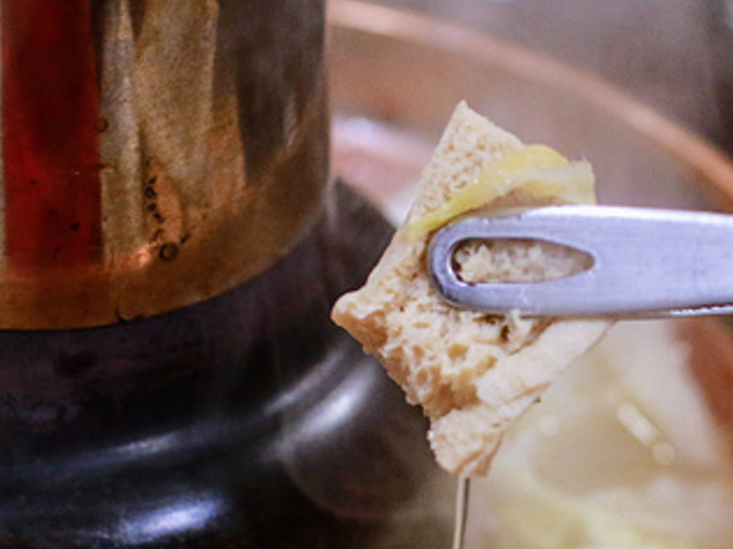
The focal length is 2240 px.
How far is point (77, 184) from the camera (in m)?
0.310
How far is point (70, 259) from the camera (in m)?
0.313
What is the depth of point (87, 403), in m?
0.320
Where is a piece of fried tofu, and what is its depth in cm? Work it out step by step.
Pixel: (464, 340)
Endpoints: (450, 471), (496, 126)
Apparent span = sqrt((496 - 450)^2 + (471 - 126)^2) = 348 px
True span ≈ 4.8 cm
Distance from the camera = focal length * true span / apparent span = 2240 * 4.8 / 348 = 30.9 cm
